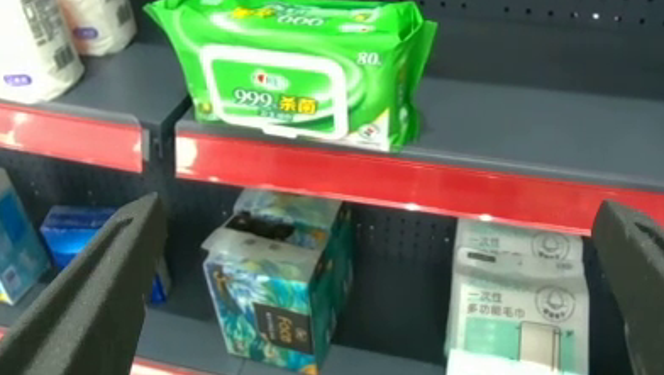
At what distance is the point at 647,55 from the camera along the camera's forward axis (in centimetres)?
58.9

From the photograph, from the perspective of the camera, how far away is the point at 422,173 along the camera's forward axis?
0.445m

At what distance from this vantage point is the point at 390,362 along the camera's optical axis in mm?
745

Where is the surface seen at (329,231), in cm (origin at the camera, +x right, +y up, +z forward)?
(-0.2, -5.4, 67.9)

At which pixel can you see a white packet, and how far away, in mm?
(520, 335), 682 mm

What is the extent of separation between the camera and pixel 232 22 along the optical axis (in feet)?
1.365

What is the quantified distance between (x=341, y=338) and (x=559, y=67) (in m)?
0.445

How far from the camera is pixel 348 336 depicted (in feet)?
2.550

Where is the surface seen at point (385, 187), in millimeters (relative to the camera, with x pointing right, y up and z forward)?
(44, -1, 454)

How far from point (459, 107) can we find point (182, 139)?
9.66 inches

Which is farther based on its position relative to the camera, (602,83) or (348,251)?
(348,251)

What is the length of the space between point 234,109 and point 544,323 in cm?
47.7

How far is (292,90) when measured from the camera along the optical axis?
421 millimetres

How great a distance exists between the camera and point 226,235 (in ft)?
2.166

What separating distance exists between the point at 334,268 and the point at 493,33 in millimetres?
338

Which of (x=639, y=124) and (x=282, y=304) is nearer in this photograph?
(x=639, y=124)

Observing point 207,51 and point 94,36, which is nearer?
point 207,51

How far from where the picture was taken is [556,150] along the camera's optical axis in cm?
45.0
